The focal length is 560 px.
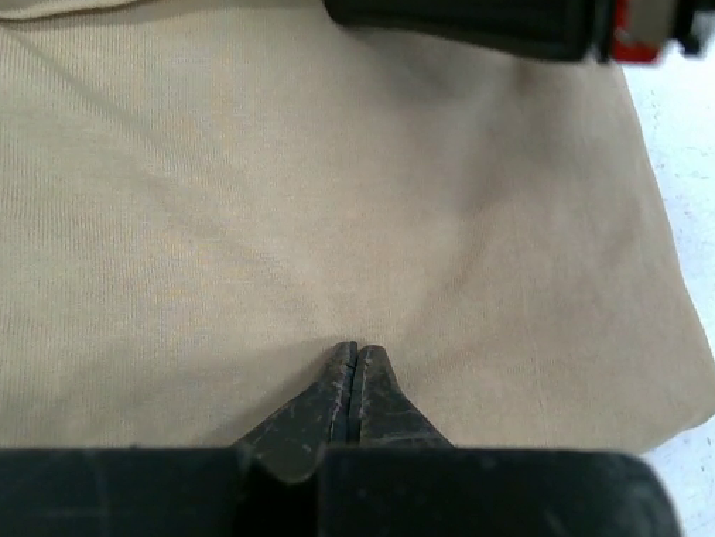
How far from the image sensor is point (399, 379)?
0.481 feet

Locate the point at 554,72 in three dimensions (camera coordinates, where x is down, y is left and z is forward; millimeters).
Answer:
(-65, -66, 184)

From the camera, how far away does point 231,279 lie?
134 mm

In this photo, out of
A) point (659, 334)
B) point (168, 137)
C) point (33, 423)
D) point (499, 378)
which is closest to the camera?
point (33, 423)

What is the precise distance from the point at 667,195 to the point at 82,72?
0.664 ft

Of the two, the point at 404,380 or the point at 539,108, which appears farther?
the point at 539,108

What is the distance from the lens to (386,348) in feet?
0.484

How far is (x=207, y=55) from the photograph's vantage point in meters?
0.143

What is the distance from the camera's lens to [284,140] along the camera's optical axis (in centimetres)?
14.7

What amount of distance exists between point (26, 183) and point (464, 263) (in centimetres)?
11.0

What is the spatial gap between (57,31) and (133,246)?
0.051 metres

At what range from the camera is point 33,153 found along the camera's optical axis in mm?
122

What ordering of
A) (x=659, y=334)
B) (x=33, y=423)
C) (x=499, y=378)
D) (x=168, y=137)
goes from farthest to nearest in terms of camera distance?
(x=659, y=334)
(x=499, y=378)
(x=168, y=137)
(x=33, y=423)

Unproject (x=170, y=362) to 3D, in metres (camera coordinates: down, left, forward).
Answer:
(0.021, 0.042, 0.126)

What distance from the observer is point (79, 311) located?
120mm

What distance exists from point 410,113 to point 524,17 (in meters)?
0.057

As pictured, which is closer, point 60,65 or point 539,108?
point 60,65

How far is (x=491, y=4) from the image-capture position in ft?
0.374

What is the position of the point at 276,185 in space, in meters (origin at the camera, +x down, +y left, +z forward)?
(-0.021, 0.021, 0.144)

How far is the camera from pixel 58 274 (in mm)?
120

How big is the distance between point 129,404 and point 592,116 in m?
0.166

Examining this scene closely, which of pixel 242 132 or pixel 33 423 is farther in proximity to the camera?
pixel 242 132

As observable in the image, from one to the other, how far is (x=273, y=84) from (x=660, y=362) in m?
0.148
